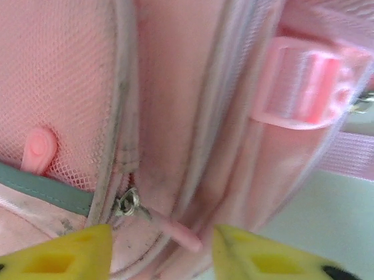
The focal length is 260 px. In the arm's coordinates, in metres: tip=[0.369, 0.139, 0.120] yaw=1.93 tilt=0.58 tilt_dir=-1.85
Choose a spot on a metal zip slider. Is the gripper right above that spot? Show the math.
Metal zip slider: at (128, 203)
Spot straight below the gripper: (162, 237)
Error right in the image ≈ -0.017 m
Error up in the image ≈ 0.009 m
Image right, in the arm's axes = (cos(yaw), sin(yaw)) = (cos(1.93), sin(1.93)) = (-0.352, 0.936)
Image up, in the arm's axes = (-sin(yaw), cos(yaw)) = (-0.936, -0.352)
Move = error right * image right + error up * image up = -0.017 * (-0.352, 0.936) + 0.009 * (-0.936, -0.352) = (-0.002, -0.019) m
Target = tip + move = (0.369, 0.139) + (-0.002, -0.019) = (0.367, 0.120) m
Length of the move = sqrt((-0.002)^2 + (-0.019)^2) = 0.019 m
Lined up (within 0.02 m)? 0.019 < 0.02, so yes
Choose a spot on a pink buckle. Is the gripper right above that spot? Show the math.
Pink buckle: at (310, 85)
Spot straight below the gripper: (162, 237)
Error right in the image ≈ 0.044 m
Error up in the image ≈ 0.055 m
Image right, in the arm's axes = (cos(yaw), sin(yaw)) = (cos(1.93), sin(1.93)) = (-0.352, 0.936)
Image up, in the arm's axes = (-sin(yaw), cos(yaw)) = (-0.936, -0.352)
Move = error right * image right + error up * image up = 0.044 * (-0.352, 0.936) + 0.055 * (-0.936, -0.352) = (-0.067, 0.022) m
Target = tip + move = (0.369, 0.139) + (-0.067, 0.022) = (0.302, 0.161) m
Length of the move = sqrt((-0.067)^2 + 0.022^2) = 0.071 m
Lined up (within 0.02 m)? 0.071 >= 0.02, so no
